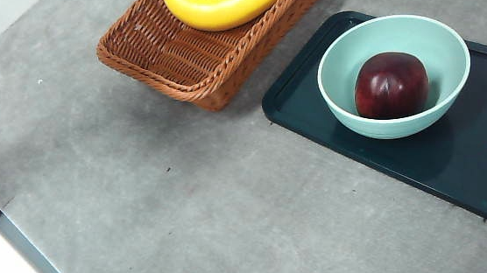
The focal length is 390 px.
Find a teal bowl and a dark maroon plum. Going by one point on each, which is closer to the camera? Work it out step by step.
Teal bowl: at (337, 55), depth ≈ 37.1 cm
Dark maroon plum: at (392, 85), depth ≈ 32.8 cm
Depths: 32.8 < 37.1
Closer: dark maroon plum
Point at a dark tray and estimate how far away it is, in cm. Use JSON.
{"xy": [475, 152], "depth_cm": 33.6}
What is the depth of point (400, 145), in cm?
35.9
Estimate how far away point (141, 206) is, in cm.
41.8
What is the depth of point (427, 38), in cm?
35.3
